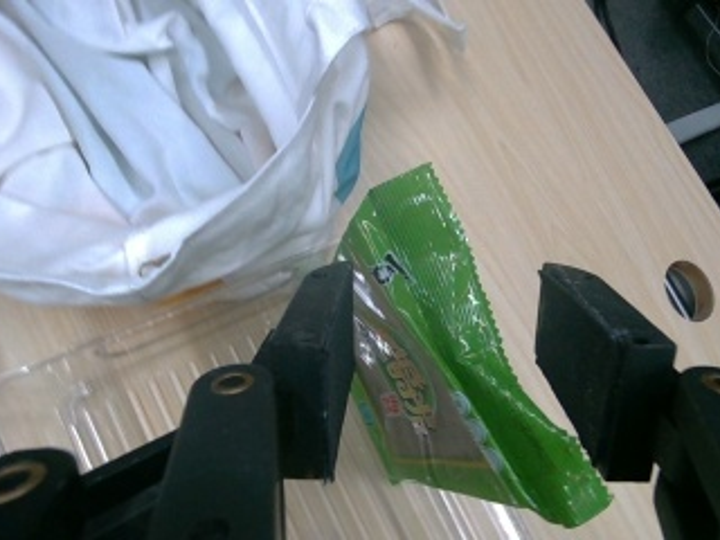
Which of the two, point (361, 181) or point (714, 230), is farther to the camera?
point (714, 230)

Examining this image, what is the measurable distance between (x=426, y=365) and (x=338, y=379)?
0.081 metres

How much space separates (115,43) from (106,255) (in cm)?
14.9

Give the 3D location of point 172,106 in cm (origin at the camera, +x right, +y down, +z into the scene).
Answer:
(-10.3, -9.0, 28.0)

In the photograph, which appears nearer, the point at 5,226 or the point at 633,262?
the point at 5,226

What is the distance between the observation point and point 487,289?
31.4 centimetres

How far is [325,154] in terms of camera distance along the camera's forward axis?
0.226 m

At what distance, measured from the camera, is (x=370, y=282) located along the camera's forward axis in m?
0.161

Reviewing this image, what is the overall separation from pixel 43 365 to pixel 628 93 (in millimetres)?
458

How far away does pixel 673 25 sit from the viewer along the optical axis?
140.3cm

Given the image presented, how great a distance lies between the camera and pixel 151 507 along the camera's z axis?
0.065 m

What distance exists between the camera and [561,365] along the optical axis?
0.092 meters

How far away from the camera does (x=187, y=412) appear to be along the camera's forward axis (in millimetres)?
64

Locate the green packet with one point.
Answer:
(435, 338)

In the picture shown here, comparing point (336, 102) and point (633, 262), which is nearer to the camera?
point (336, 102)

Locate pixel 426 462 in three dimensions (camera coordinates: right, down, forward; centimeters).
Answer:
(2.8, 8.1, 20.3)

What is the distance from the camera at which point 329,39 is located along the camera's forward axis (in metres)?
0.193

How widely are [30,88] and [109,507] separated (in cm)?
27.9
